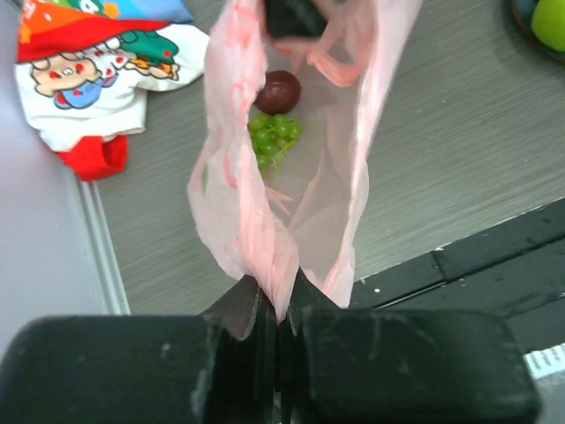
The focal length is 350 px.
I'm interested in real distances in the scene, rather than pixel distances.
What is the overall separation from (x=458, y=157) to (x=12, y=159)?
61.2 centimetres

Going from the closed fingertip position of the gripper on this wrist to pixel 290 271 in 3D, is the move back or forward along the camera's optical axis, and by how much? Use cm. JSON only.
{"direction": "back", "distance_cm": 3.8}

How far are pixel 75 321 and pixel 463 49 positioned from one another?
1.830 ft

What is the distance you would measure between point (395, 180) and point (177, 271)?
1.039ft

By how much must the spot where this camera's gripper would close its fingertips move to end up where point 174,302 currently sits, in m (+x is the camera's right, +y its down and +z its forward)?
(-0.144, 0.102, 0.319)

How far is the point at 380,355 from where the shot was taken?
31mm

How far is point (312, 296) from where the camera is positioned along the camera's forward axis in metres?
0.092

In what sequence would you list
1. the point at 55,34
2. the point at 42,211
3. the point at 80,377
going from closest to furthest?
the point at 80,377
the point at 55,34
the point at 42,211

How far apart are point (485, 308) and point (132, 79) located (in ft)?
1.763

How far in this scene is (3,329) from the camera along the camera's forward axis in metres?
0.388

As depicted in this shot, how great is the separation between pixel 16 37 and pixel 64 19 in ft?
0.759

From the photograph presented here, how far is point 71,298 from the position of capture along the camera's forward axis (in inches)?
19.22

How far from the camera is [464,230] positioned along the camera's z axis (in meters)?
0.424

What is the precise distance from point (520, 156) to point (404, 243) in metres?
0.180

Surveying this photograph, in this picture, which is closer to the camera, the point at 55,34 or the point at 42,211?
the point at 55,34

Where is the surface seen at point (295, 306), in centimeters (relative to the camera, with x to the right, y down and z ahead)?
(0.3, 2.2, 8.5)

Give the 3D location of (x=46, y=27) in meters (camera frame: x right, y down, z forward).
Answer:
(-0.318, -0.250, 0.460)

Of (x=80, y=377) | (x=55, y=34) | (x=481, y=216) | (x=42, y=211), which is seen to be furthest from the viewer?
(x=42, y=211)

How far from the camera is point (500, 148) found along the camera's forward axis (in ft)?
1.424

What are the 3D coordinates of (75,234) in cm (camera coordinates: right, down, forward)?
(-32.3, 3.2, 53.4)

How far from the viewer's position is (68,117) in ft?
1.637

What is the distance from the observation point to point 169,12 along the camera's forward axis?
0.516 metres

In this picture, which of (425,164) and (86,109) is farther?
(86,109)

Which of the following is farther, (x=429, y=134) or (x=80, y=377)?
(x=429, y=134)

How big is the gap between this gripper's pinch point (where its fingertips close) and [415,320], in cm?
11.7

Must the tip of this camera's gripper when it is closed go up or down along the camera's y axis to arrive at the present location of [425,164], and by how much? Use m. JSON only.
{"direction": "up", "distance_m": 0.082}

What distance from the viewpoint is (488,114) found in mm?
444
